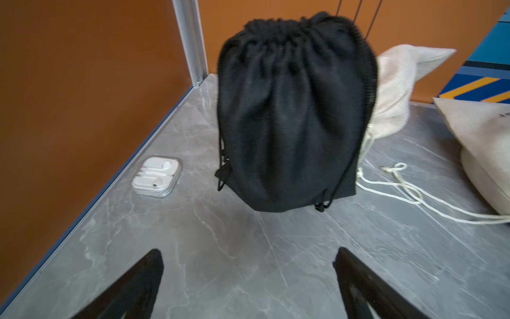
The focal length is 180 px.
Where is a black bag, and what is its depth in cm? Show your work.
Pixel: (293, 110)
Edges: (217, 110), (371, 113)
Size in pixels = √((371 - 217)² + (113 - 110)²) = 154 px
Real size ≈ 11.1 cm
Distance from the camera = focal length × real size / size in pixels = 180 × 11.1 / 154 = 13.0 cm
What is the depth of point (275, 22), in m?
0.116
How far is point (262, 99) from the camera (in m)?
0.123
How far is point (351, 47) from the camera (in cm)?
11.4
